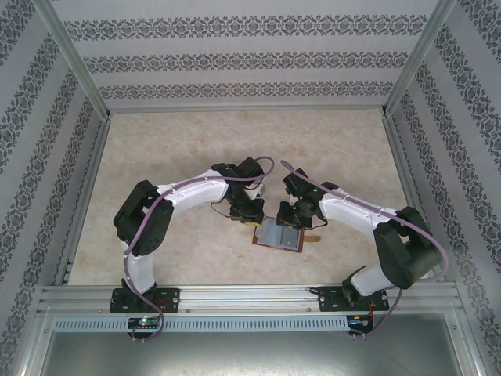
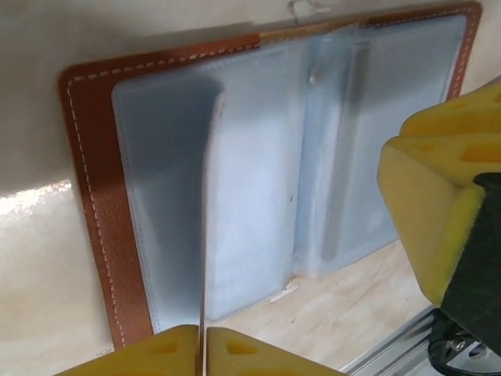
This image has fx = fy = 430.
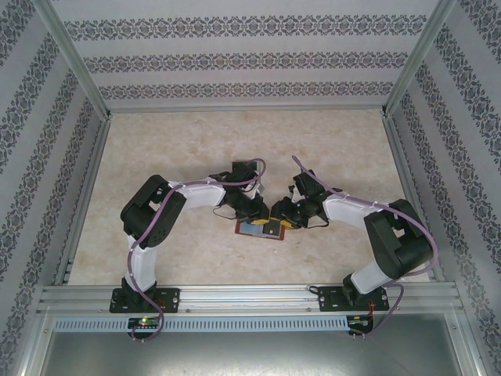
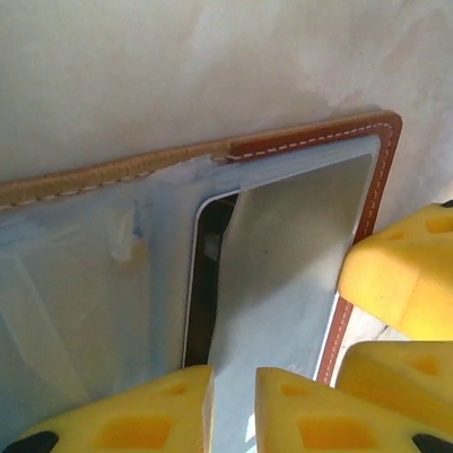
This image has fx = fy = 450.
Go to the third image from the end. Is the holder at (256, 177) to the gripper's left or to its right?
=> The answer is right.
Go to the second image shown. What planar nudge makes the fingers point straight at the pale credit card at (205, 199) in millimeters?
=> About 1 millimetre right and 9 millimetres up.
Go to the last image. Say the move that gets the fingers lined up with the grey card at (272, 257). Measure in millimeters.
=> 8 millimetres right and 23 millimetres up.
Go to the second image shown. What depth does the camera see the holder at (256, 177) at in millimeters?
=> Around 145 millimetres.
